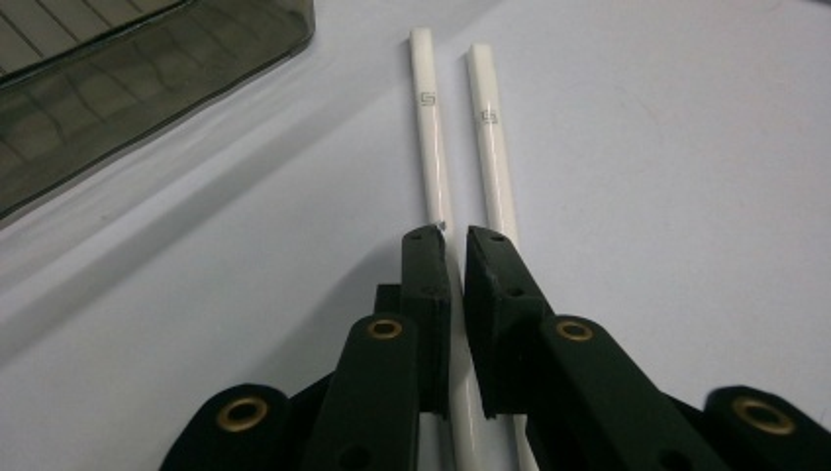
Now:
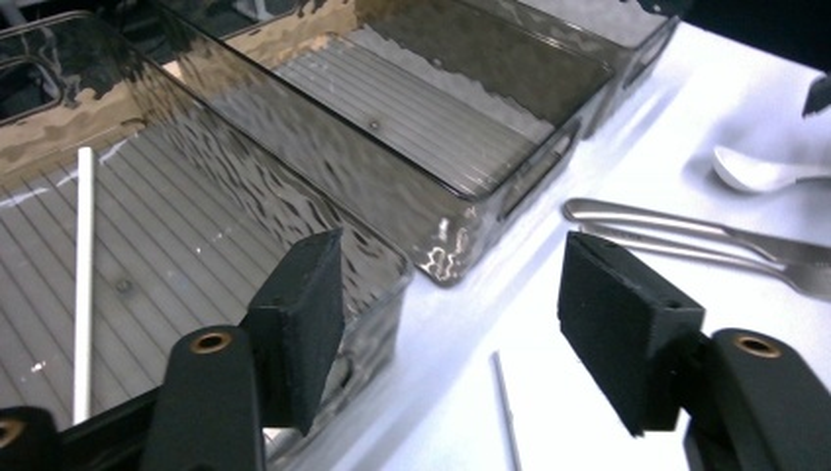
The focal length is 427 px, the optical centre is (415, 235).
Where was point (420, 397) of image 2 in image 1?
[348, 95]
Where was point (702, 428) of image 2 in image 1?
on the gripper
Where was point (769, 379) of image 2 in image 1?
on the gripper
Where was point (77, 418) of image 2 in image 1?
out of view
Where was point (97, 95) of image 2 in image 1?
out of view
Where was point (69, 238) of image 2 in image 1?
out of view
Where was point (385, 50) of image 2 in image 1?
out of view
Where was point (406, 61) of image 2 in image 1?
out of view
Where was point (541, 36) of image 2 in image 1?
out of view
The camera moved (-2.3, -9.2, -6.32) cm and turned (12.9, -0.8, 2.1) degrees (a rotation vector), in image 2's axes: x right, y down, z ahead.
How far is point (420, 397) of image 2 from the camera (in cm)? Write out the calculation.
Match in image 1: (348, 95)
Lens distortion: small
Without the rotation = (348, 95) rotated by (-12.9, 0.8, -2.1) degrees = (354, 198)
Parallax in y = 198 - 397 = -199 px
Pixels from centre = 198 - 235 = -37 px
Depth = (focal length · move down - pixels from centre · move ahead) / parallax = (427 · (-9.2) - (-37) · (-6.32)) / (-199) = (-3928.4 - 233.84) / (-199) = -4162.24 / (-199) = 20.9 cm
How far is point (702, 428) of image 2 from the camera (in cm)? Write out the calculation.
Match in image 1: it moves with the camera, so can't triangulate
Depth ≈ 6.5 cm
